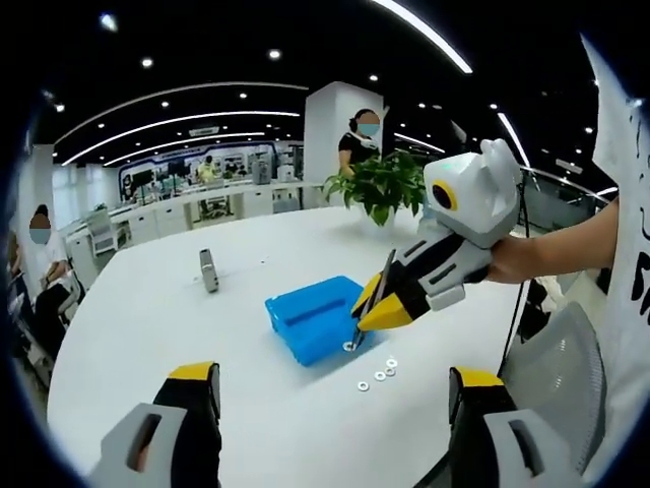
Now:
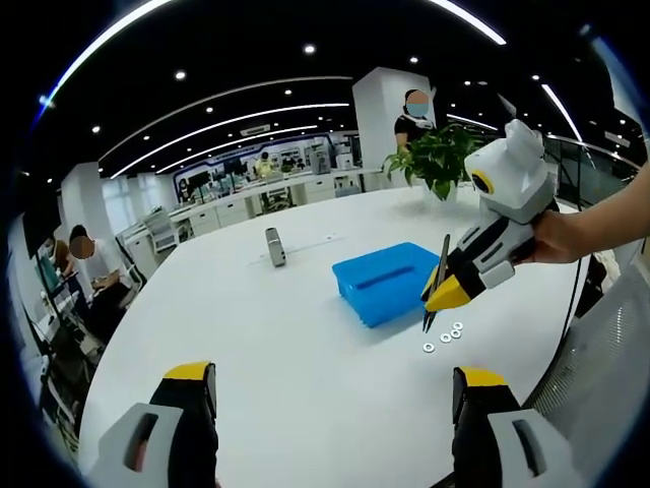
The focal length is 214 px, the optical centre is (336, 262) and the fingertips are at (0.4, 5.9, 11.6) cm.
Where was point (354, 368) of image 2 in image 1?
[291, 408]
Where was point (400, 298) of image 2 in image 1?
[333, 334]
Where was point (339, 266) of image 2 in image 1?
[272, 302]
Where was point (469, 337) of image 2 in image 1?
[404, 375]
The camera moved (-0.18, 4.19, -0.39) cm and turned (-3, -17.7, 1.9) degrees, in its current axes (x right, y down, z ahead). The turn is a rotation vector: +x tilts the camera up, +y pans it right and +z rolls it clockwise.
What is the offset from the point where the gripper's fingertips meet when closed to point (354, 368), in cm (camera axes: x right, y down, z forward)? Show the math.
Match in image 1: (291, 408)
Lens distortion: too large to triangulate
Depth ≈ 23.8 cm
Right of the camera ≈ 2.3 cm
Down from the camera ≈ 12.9 cm
Offset = (right, down, depth) − fingertips = (2.3, 12.9, 23.8) − (0.4, 5.9, 11.6) = (1.9, 7.0, 12.2) cm
Would closing now pinch that exact spot? no
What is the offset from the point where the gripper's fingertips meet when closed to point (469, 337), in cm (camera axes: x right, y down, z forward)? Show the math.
Match in image 1: (404, 375)
Lens distortion: too large to triangulate
Depth ≈ 24.0 cm
Right of the camera ≈ 18.3 cm
Down from the camera ≈ 10.2 cm
Offset = (right, down, depth) − fingertips = (18.3, 10.2, 24.0) − (0.4, 5.9, 11.6) = (17.9, 4.3, 12.4) cm
Would closing now pinch that exact spot? no
